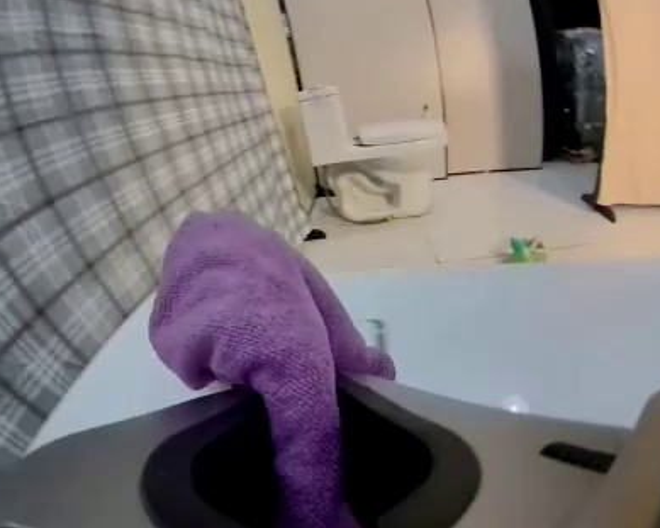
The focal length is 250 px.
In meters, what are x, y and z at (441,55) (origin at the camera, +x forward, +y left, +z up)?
(1.270, -0.728, 1.282)

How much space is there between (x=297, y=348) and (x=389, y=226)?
4.090 feet

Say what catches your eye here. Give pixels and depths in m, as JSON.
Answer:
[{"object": "purple cloth", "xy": [274, 369], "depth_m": 0.077}]

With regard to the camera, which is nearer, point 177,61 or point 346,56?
point 177,61

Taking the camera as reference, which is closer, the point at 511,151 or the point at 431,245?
the point at 431,245

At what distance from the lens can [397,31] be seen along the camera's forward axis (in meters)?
1.224

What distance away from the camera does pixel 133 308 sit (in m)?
0.270

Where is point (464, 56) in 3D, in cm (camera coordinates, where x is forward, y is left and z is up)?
(125.8, -87.6, 128.2)

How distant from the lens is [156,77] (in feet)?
0.981

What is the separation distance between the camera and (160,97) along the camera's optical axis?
1.029 ft

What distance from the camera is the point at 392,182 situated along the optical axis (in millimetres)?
1186

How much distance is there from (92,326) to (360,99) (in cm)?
172.5

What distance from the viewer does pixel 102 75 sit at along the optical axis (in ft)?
0.662

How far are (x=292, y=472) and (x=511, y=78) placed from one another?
84.18 inches

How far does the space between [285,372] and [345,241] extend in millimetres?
1130

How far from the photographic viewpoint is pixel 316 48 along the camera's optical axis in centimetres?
130.4

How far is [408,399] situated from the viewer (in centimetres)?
7.4

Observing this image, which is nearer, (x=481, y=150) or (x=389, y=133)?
(x=389, y=133)
